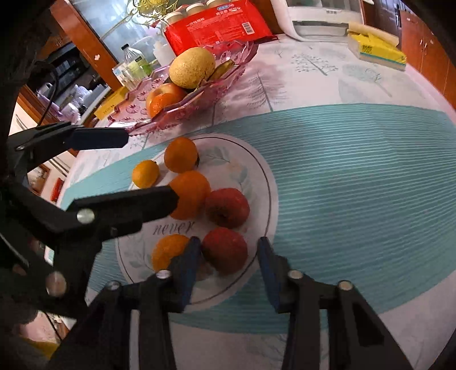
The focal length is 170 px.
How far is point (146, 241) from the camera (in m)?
0.17
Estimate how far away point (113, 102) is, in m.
0.49
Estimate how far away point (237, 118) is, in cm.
21.0
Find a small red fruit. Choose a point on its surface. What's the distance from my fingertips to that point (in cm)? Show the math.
Where the fingertips would meet: pixel (230, 243), depth ~ 12.9 cm
Small red fruit: pixel (227, 207), depth ~ 12.5 cm
Forward = object depth - fingertip depth = 12.5 - 12.9 = -0.4 cm
Right of the fingertips ~ -0.2 cm
Down from the fingertips ~ -2.8 cm
Distance = sqrt(forward**2 + right**2 + down**2) = sqrt((-0.4)**2 + (-0.2)**2 + (-2.8)**2) = 2.8 cm
